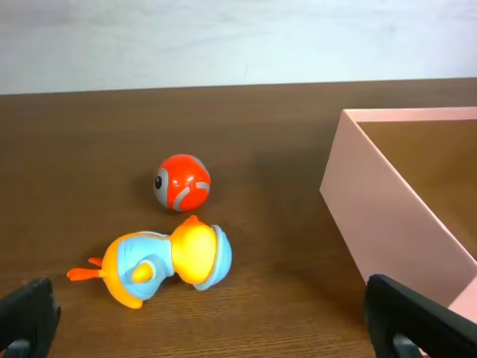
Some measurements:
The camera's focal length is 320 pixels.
1. Which is it in the photo: is the red ball up or down from the orange-and-blue duck toy?
up
2. Is the red ball narrow enough relative to a 4 centimeters gripper opening?
no
